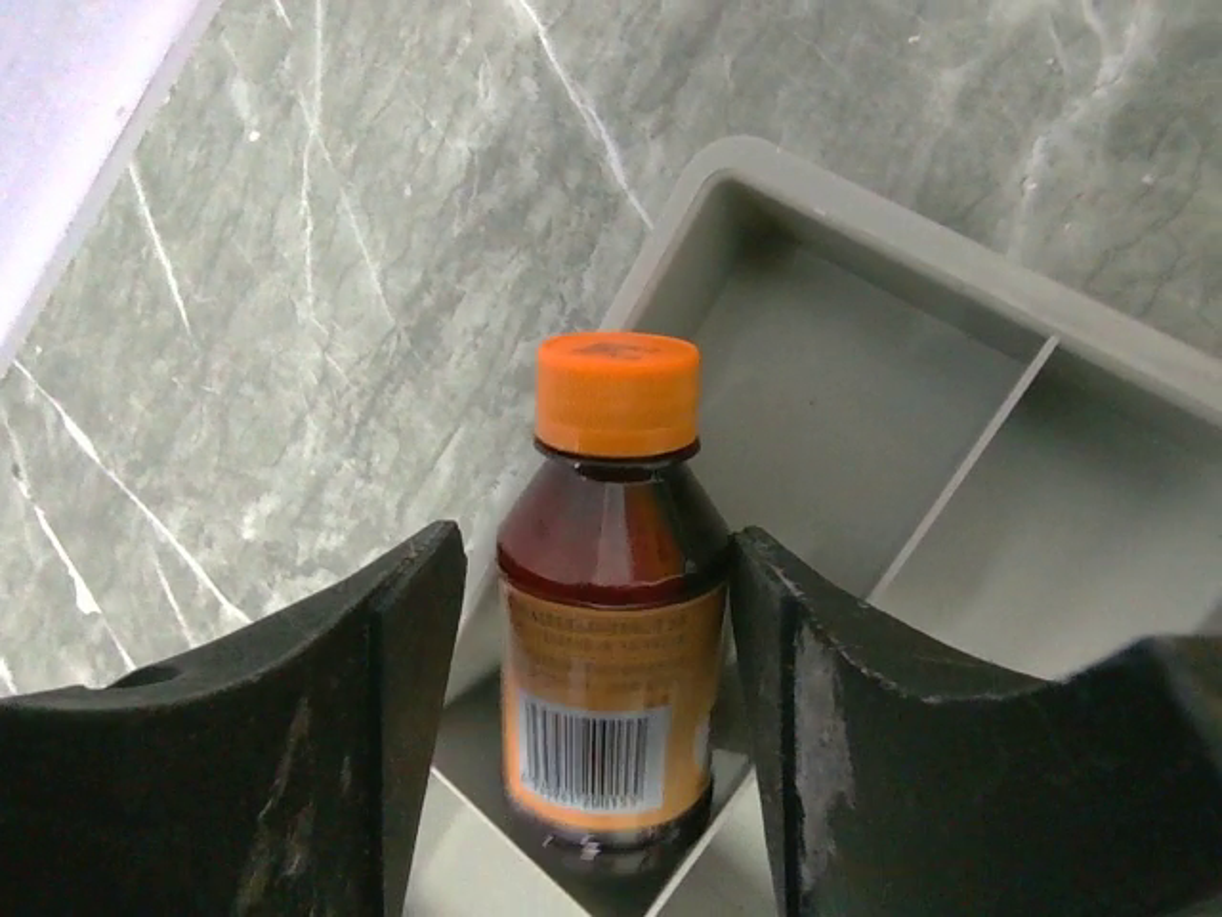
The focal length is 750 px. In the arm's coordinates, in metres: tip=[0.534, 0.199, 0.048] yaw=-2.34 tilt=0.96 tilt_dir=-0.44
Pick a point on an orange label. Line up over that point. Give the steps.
Orange label: pixel (608, 692)
Spot straight below the gripper: (609, 537)
Offset right in the image ~ 0.009 m
Offset up in the image ~ -0.023 m
Image right, in the arm's axes = (cos(yaw), sin(yaw)) = (cos(-2.34), sin(-2.34)) = (-0.696, -0.718)
Image up, in the arm's axes = (-sin(yaw), cos(yaw)) = (0.718, -0.696)
Move = offset right * image right + offset up * image up = 0.009 * (-0.696, -0.718) + (-0.023) * (0.718, -0.696) = (-0.023, 0.010) m
Target = tip + move = (0.534, 0.199) + (-0.023, 0.010) = (0.511, 0.209) m
Distance to move = sqrt((-0.023)**2 + 0.010**2) = 0.025 m
Lined up before the move (within 0.02 m)? 0.025 >= 0.02, so no
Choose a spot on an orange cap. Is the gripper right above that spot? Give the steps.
Orange cap: pixel (617, 392)
Spot straight below the gripper: (609, 537)
Offset right in the image ~ 0.013 m
Offset up in the image ~ 0.027 m
Image right, in the arm's axes = (cos(yaw), sin(yaw)) = (cos(-2.34), sin(-2.34)) = (-0.696, -0.718)
Image up, in the arm's axes = (-sin(yaw), cos(yaw)) = (0.718, -0.696)
Move = offset right * image right + offset up * image up = 0.013 * (-0.696, -0.718) + 0.027 * (0.718, -0.696) = (0.010, -0.028) m
Target = tip + move = (0.534, 0.199) + (0.010, -0.028) = (0.544, 0.171) m
Distance to move = sqrt(0.010**2 + (-0.028)**2) = 0.030 m
Lined up (within 0.02 m)? 0.030 >= 0.02, so no
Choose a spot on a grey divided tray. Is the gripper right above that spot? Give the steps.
Grey divided tray: pixel (974, 444)
Spot straight below the gripper: (609, 537)
Offset right in the image ~ 0.066 m
Offset up in the image ~ 0.019 m
Image right, in the arm's axes = (cos(yaw), sin(yaw)) = (cos(-2.34), sin(-2.34)) = (-0.696, -0.718)
Image up, in the arm's axes = (-sin(yaw), cos(yaw)) = (0.718, -0.696)
Move = offset right * image right + offset up * image up = 0.066 * (-0.696, -0.718) + 0.019 * (0.718, -0.696) = (-0.032, -0.061) m
Target = tip + move = (0.534, 0.199) + (-0.032, -0.061) = (0.502, 0.138) m
Distance to move = sqrt((-0.032)**2 + (-0.061)**2) = 0.069 m
Lined up (within 0.02 m)? 0.069 >= 0.02, so no
